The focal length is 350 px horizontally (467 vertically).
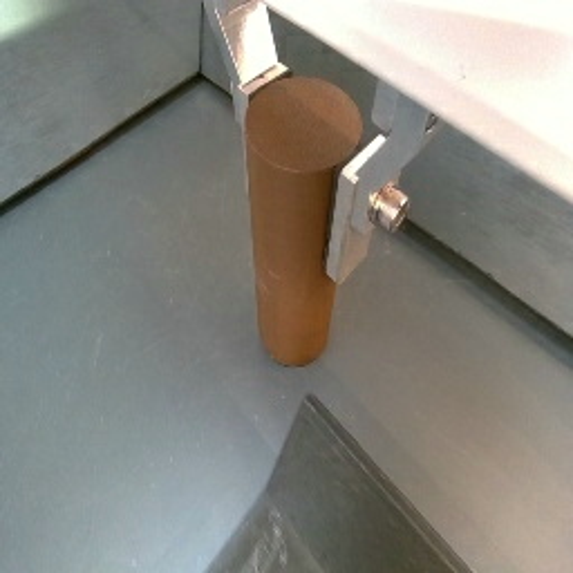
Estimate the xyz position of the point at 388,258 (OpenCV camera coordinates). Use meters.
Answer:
(0.069, -0.014, 0.222)

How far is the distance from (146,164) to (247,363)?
163 millimetres

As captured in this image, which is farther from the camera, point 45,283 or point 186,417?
point 45,283

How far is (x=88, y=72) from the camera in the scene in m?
0.280

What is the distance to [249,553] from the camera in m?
0.144

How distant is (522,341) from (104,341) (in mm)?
236

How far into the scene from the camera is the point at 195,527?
156 millimetres

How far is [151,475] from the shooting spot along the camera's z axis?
0.167 meters

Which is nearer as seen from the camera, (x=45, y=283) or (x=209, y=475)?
(x=209, y=475)

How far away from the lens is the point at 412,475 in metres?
0.161

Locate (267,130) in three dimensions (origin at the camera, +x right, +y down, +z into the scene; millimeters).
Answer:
(-4, -40, 118)

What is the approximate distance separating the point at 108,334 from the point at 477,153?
0.230 metres

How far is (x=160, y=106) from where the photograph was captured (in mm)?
318

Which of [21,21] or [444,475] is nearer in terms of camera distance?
[444,475]

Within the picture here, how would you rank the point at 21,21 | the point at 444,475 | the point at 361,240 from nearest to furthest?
the point at 361,240
the point at 444,475
the point at 21,21

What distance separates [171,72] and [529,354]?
31.7 cm

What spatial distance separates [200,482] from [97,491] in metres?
0.049

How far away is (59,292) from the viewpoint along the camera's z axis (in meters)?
0.223

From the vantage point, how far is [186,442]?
0.174 m

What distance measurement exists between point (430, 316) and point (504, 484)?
71 millimetres

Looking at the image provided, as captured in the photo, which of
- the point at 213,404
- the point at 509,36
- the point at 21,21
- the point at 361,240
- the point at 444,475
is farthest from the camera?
the point at 21,21

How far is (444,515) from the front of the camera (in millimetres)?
152

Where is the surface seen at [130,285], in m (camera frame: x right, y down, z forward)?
(-0.095, -0.002, 0.222)
